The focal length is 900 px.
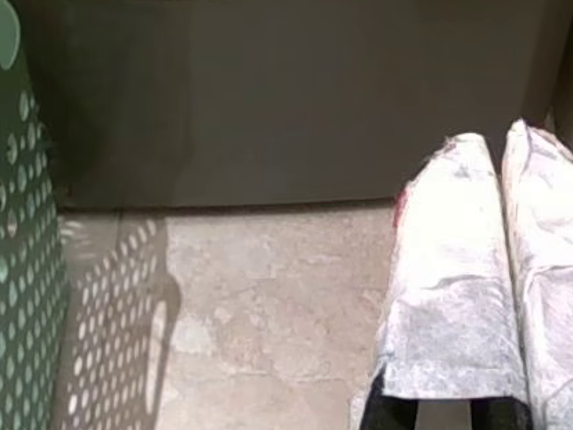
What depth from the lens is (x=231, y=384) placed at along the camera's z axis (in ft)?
2.709

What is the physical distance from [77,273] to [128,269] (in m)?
0.048

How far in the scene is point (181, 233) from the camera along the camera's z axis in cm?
92.7

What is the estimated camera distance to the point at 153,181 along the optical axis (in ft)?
2.911

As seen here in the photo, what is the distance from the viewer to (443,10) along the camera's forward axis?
2.345 feet

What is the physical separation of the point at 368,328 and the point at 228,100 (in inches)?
9.80

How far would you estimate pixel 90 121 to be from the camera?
32.22 inches

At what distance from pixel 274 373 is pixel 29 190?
0.276 m

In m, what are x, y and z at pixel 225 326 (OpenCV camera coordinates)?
(-0.054, 0.104, 0.862)

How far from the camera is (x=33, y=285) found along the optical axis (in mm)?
711

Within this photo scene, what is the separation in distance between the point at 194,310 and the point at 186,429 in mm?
120

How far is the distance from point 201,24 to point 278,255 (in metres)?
0.270

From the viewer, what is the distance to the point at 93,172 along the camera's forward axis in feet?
2.887

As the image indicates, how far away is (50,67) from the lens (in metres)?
0.772

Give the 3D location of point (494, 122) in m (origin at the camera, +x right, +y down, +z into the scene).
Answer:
(0.195, -0.086, 0.819)

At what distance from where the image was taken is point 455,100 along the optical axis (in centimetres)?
79.8

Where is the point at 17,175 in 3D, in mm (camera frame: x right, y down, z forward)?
(-183, -28, 656)
